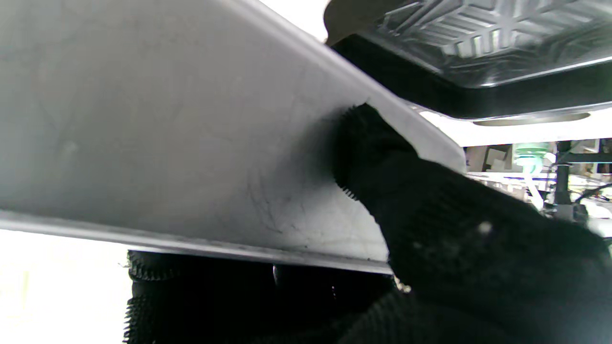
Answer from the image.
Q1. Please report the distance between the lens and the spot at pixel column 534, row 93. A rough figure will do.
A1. 37 centimeters.

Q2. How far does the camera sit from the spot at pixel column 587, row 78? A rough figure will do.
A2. 33 centimeters.

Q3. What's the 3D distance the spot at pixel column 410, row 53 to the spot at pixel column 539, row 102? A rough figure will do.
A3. 21 centimeters.

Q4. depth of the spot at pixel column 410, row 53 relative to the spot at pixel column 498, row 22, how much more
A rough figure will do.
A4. 7 centimeters.

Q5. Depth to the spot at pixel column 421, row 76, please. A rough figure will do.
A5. 36 centimeters.

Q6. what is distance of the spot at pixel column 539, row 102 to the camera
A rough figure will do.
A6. 37 centimeters.

